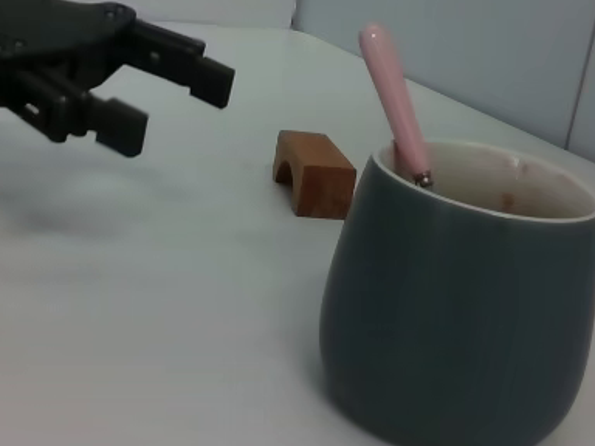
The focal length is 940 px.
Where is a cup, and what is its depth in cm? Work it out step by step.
Position in the image: (462, 316)
Opposite edges: (329, 274), (590, 326)
Apparent span = sqrt((590 - 329)^2 + (326 - 274)^2) = 266 px
Real span ≈ 8.5 cm
Distance from the camera = focal length * real span / apparent span = 940 * 8.5 / 266 = 30.0 cm
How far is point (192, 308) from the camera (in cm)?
37.6
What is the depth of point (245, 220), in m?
0.47
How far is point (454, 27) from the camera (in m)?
0.83
